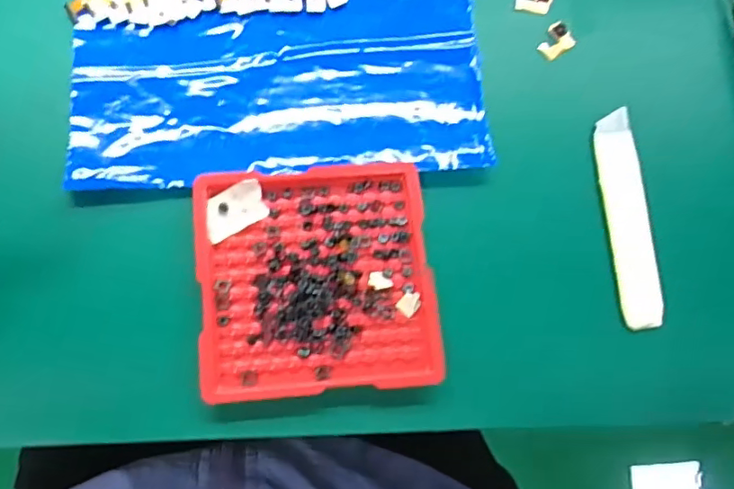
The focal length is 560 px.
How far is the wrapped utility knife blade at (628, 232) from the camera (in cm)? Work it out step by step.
Endpoints: (609, 113), (647, 330)
Physical span ≈ 10.1 cm
Apparent span = √((647 - 609)² + (330 - 113)²) = 220 px
Distance = focal length × physical span / apparent span = 560 × 10.1 / 220 = 25.7 cm
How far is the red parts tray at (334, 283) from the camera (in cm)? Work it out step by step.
Endpoints: (196, 277), (434, 278)
Physical span ≈ 10.4 cm
Apparent span = √((434 - 196)² + (278 - 277)²) = 238 px
Distance = focal length × physical span / apparent span = 560 × 10.4 / 238 = 24.5 cm
